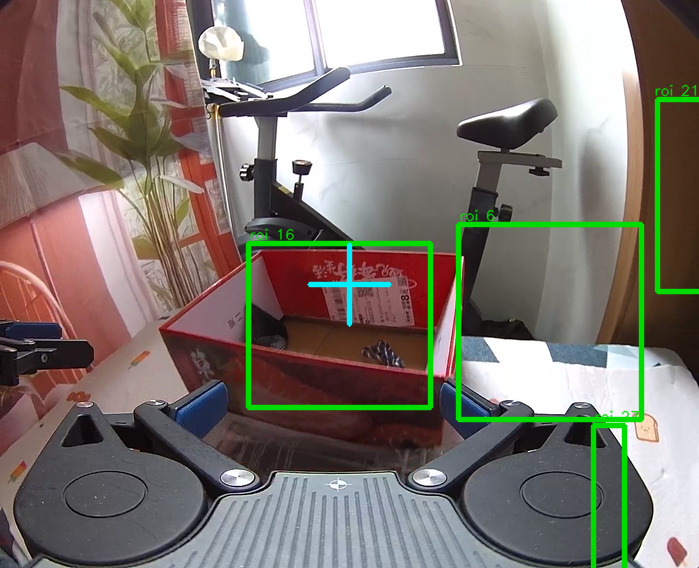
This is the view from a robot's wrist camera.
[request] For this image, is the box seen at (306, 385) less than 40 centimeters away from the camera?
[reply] yes
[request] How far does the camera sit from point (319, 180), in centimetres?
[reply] I'd estimate 111 centimeters.
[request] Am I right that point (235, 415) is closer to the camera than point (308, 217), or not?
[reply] yes
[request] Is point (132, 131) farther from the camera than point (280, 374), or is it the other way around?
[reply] Point (132, 131), by depth.
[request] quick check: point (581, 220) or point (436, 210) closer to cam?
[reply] It looks like point (581, 220) is nearer.
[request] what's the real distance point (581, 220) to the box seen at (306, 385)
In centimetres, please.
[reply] 72 centimeters
